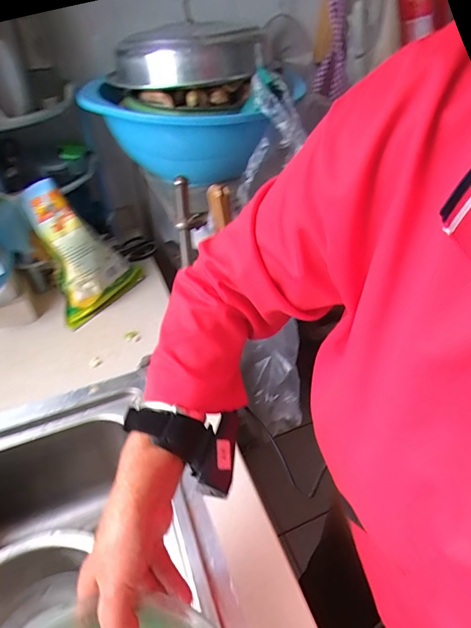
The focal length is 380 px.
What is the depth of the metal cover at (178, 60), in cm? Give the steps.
Edge pixels: (115, 55), (261, 42)
True size ~ 23.8 cm
Size in pixels = sqrt((261 - 115)**2 + (55 - 42)**2) = 147 px
Distance = focal length * true size / size in pixels = 380 * 23.8 / 147 = 61.5 cm
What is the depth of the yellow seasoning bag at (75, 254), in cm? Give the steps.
Edge pixels: (24, 189), (110, 304)
True size ~ 26.7 cm
Size in pixels = sqrt((110 - 24)**2 + (304 - 189)**2) = 144 px
Distance = focal length * true size / size in pixels = 380 * 26.7 / 144 = 70.5 cm
